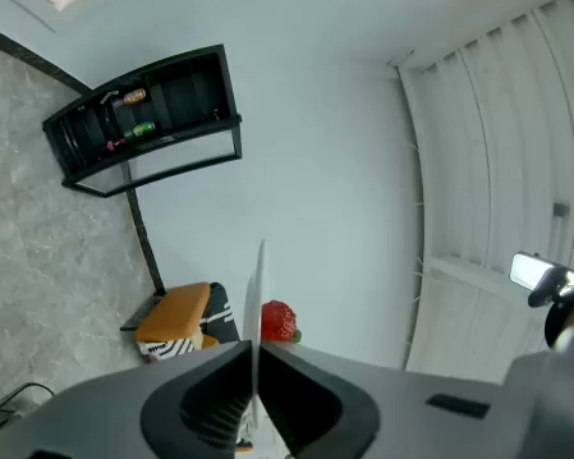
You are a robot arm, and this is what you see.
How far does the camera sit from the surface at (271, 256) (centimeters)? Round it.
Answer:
158 centimeters.
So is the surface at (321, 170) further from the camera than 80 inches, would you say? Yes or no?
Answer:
No.
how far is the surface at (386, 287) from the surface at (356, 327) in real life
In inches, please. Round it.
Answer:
20 inches.
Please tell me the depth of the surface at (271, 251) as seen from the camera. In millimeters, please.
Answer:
1574 millimeters.
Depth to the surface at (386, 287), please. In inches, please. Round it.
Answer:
70 inches.
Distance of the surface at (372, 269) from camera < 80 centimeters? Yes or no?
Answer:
No.
